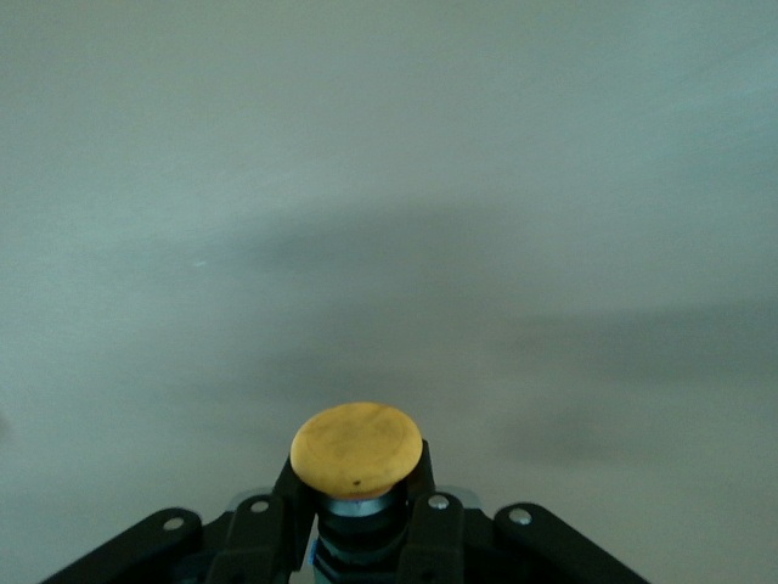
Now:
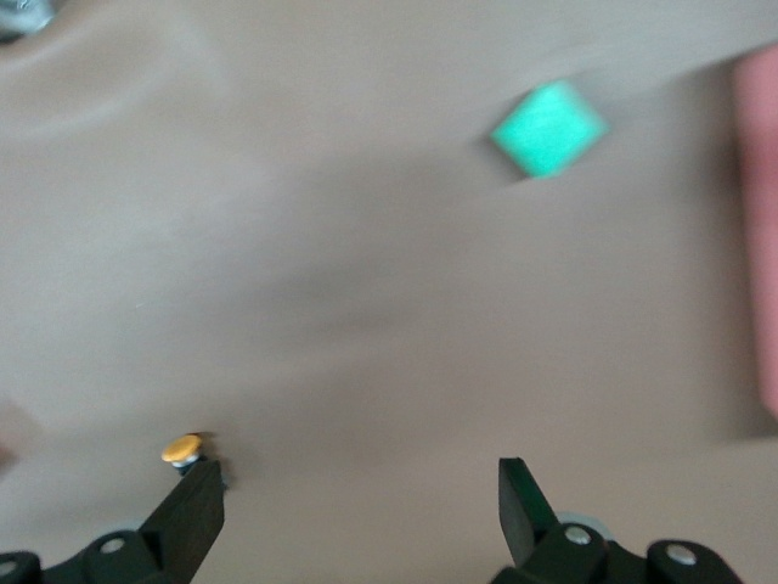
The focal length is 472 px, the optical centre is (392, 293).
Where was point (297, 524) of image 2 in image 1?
out of view
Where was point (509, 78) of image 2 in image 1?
out of view
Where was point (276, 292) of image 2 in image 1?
[454, 291]
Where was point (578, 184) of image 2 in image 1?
out of view
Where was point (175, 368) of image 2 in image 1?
[232, 396]
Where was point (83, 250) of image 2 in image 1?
[120, 164]
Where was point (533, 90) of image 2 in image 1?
out of view
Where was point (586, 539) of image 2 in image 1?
on the gripper
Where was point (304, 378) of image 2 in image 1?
[464, 460]
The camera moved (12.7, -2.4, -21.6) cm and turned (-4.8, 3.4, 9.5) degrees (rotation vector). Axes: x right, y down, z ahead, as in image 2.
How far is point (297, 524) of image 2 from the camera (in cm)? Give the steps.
Match in image 1: out of view, so can't triangulate
Depth ~ 55.1 cm
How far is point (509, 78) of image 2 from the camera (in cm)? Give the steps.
Match in image 1: out of view, so can't triangulate
Depth ~ 36.4 cm
